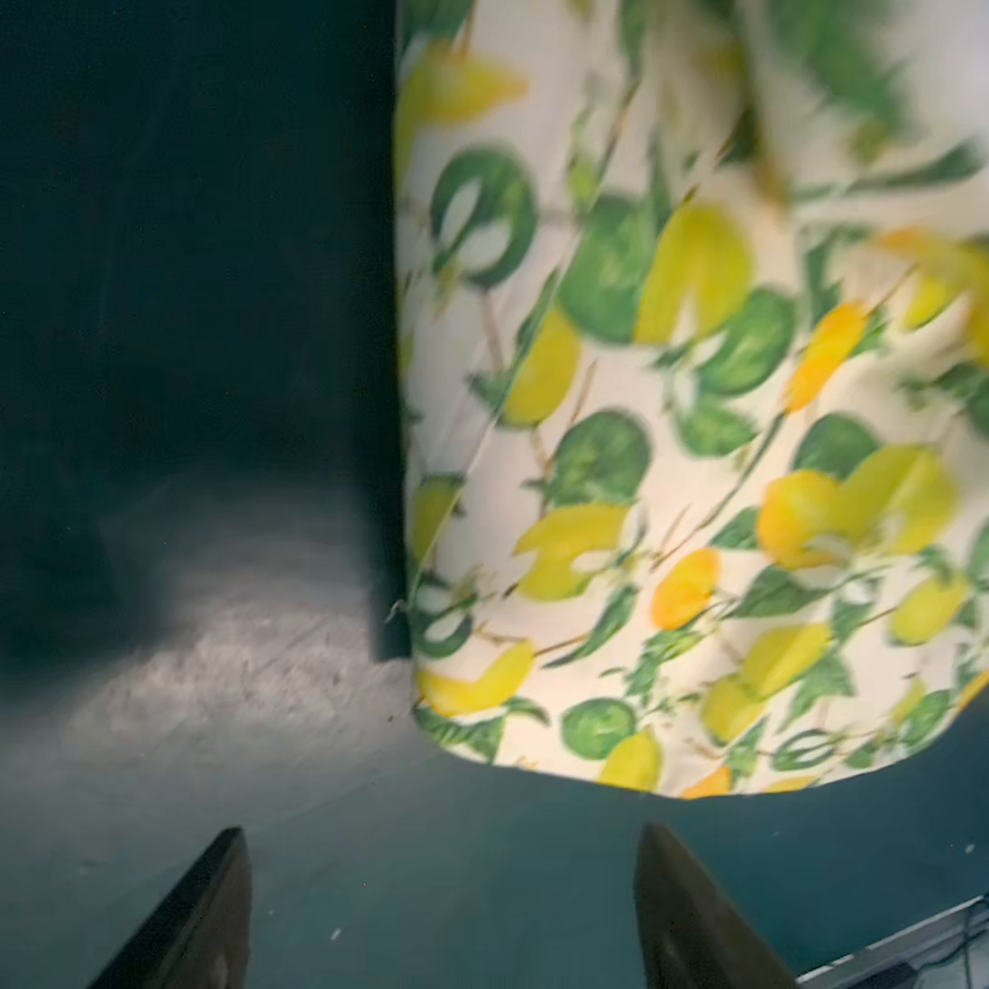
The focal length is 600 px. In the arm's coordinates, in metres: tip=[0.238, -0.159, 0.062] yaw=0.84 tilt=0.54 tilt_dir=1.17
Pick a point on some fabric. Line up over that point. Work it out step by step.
Fabric: pixel (788, 450)
Spot straight below the gripper: (320, 659)
Offset right in the image ≈ 0.090 m
Offset up in the image ≈ 0.045 m
Image right, in the arm's axes = (cos(yaw), sin(yaw)) = (cos(0.84), sin(0.84)) = (0.667, 0.745)
Image up, in the arm's axes = (-sin(yaw), cos(yaw)) = (-0.745, 0.667)
Move = offset right × image right + offset up × image up = 0.090 × (0.667, 0.745) + 0.045 × (-0.745, 0.667) = (0.027, 0.097) m
New position = tip + move = (0.238, -0.159) + (0.027, 0.097) = (0.265, -0.062) m
Length of the move = √(0.027² + 0.097²) = 0.101 m
Lined up to begin with (within 0.02 m)? 0.101 ≥ 0.02, so no
